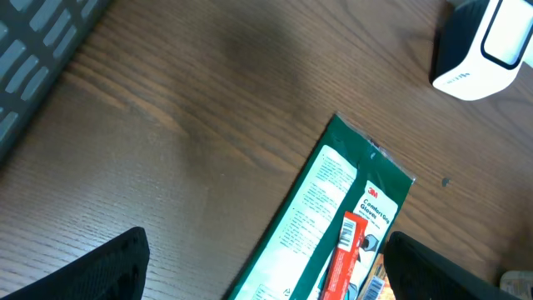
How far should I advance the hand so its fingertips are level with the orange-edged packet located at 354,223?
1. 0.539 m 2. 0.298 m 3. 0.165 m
3
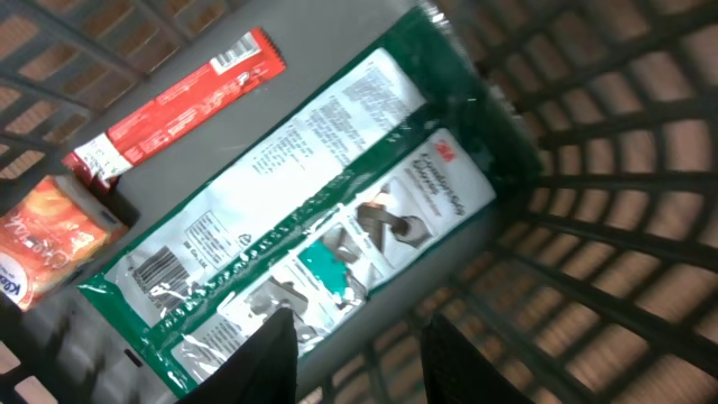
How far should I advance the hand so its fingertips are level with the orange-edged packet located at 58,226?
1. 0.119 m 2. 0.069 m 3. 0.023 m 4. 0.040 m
1
